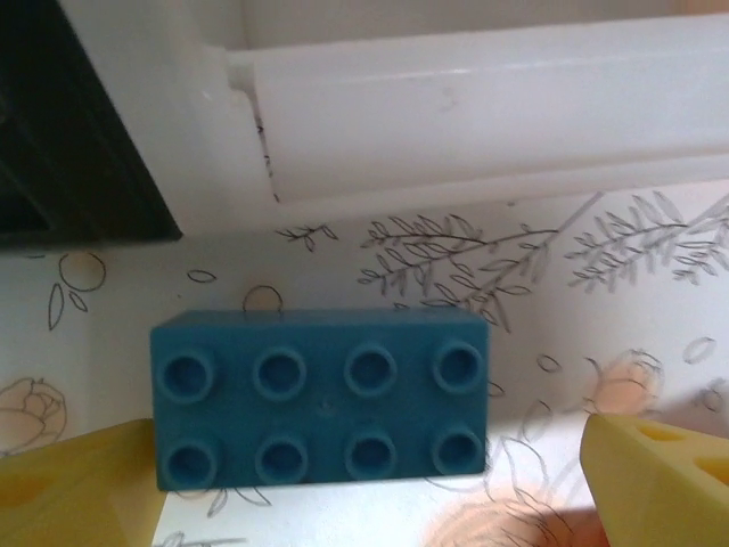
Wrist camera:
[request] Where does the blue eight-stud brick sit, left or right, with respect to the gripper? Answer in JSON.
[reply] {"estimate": "left"}
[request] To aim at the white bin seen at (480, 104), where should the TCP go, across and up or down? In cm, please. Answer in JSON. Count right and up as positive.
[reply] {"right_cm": 1.3, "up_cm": 6.6}
